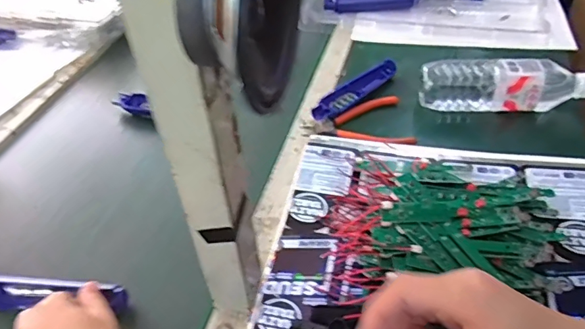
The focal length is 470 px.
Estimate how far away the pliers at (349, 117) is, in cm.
65.1
